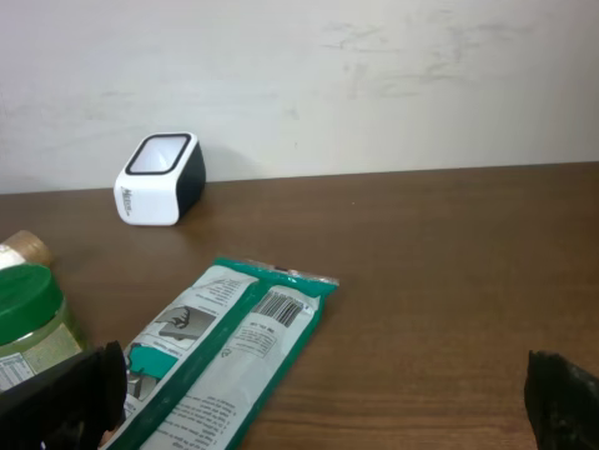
**Question:** For this image, is the camera closer to point (263, 431) or not, when compared with point (472, 320)?
**Answer:** Yes

**Question:** Give me the difference in range between point (548, 219) and point (170, 346), the first being farther. (in millimeters) Digits only.
**Answer:** 124

**Question:** Which one is more in the foreground, point (348, 144) or point (366, 255)?
**Answer:** point (366, 255)

**Question:** What depth would a depth sensor at the camera report for point (20, 144)? (in millimeters) Digits only.
**Answer:** 654

**Question:** I'm wondering how far point (170, 346) is from point (548, 219). (in millimeters) Digits only.
**Answer:** 419

**Question:** need distance point (20, 144) to point (263, 431)
(in millimeters) Digits only.
**Answer:** 626

**Question:** If you stretched a string from point (472, 320) straight to point (348, 144), how long would it be? (in millimeters) Digits only.
**Answer:** 336

